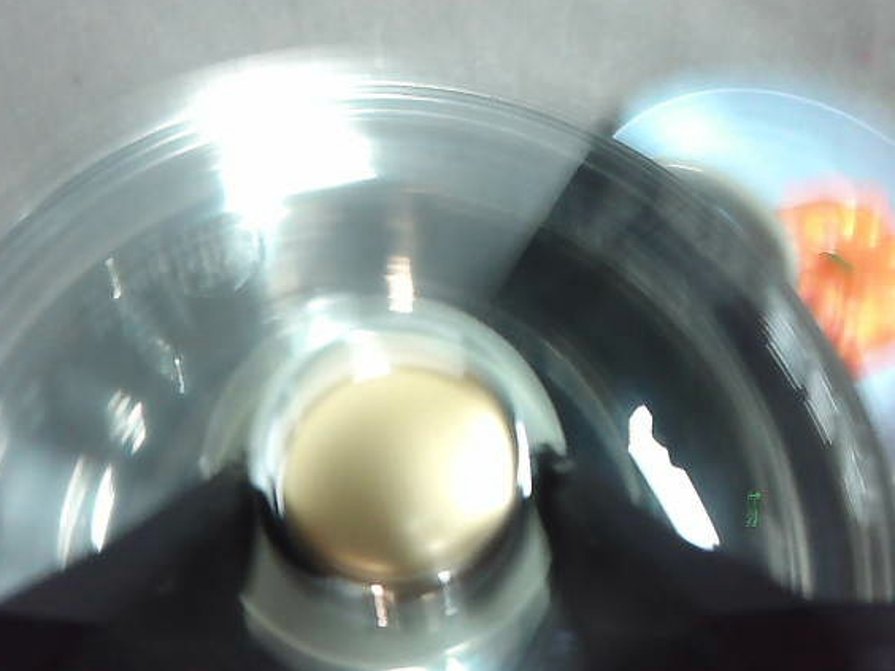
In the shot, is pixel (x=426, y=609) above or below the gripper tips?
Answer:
Below
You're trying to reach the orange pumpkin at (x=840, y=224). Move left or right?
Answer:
Right
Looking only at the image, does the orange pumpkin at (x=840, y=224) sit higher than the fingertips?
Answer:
Yes
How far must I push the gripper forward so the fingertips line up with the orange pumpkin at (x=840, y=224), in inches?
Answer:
7.2 inches
